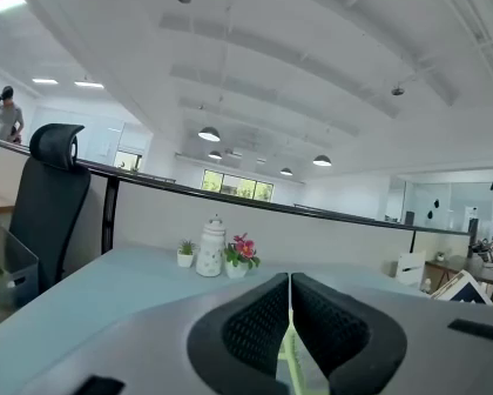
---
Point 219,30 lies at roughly 2.44 m from the camera.
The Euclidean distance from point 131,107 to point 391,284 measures 4.30 m.
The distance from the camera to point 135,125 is 4.40 m.
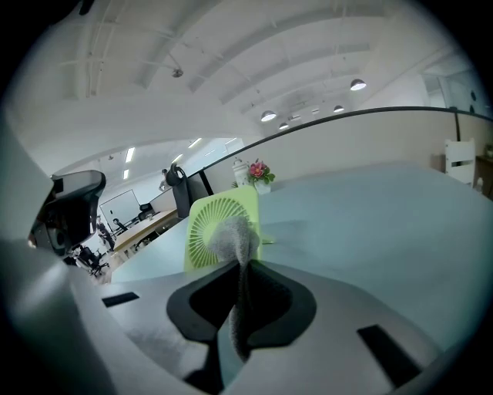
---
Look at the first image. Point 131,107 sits 3.00 m from the camera.
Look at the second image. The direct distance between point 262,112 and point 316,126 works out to 5.57 m.
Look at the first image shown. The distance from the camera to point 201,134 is 3.90 m.
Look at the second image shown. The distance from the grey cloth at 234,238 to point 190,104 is 3.86 m.
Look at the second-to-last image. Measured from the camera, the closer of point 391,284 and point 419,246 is point 391,284.
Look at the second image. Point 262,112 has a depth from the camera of 4.56 m.
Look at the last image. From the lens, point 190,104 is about 2.46 m away.
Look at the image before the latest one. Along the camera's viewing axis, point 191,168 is 6.05 m out.
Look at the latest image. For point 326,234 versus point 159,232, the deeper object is point 159,232.
